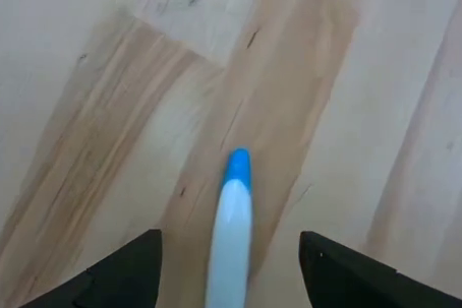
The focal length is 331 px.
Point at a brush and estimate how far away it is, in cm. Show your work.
Position in the image: (231, 234)
Opposite edges: (211, 255), (249, 259)
Size in pixels = √((249 - 211)² + (259 - 255)²) = 38 px
Actual size ≈ 1.4 cm
Distance = focal length × actual size / size in pixels = 331 × 1.4 / 38 = 12.2 cm
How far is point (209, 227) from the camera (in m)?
0.12
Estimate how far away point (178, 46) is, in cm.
10.8
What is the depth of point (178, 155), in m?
0.11
